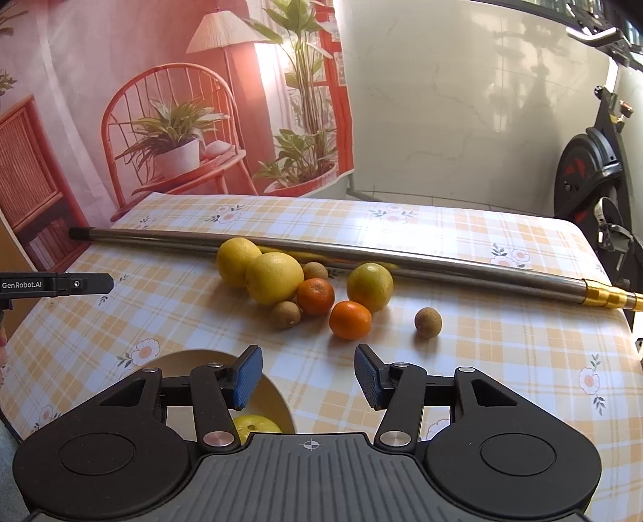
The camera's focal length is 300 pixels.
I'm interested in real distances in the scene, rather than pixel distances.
Q: What is the direct line distance between the point at 229,159 and the point at 256,411? Reply in plain English.
A: About 0.817 m, straight-line.
Q: What's the distance to the point at 332,36 from the camera position? Reply in plain English.
A: 0.827 m.
Q: Report the depth value at the point at 438,419. Reply in plain English.
A: Estimated at 0.206 m.
Q: distance between the point at 469,426 and the point at 332,36? Reply in plain English.
A: Just about 1.215 m.
Q: Depth estimate for the point at 469,426, please. Reply in plain English.
A: Around 0.057 m.
